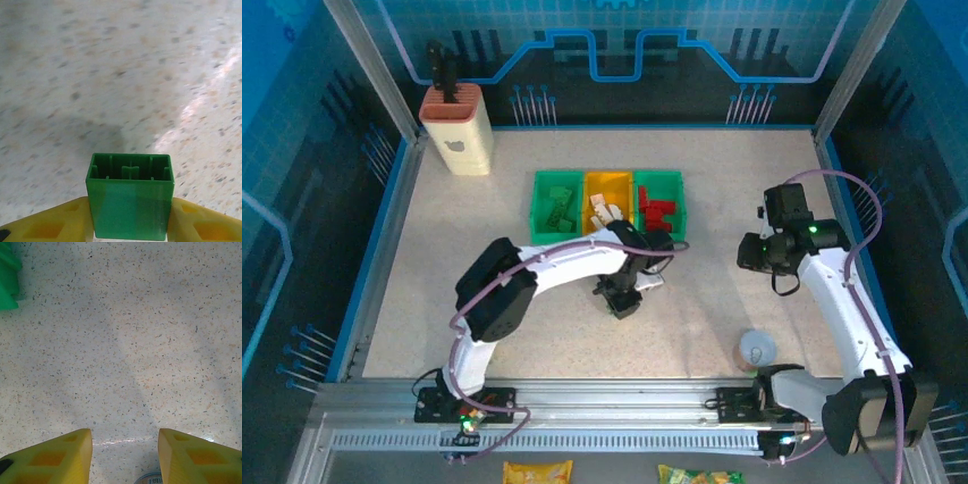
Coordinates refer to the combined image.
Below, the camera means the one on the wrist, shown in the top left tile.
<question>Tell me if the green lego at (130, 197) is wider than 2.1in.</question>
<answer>No</answer>
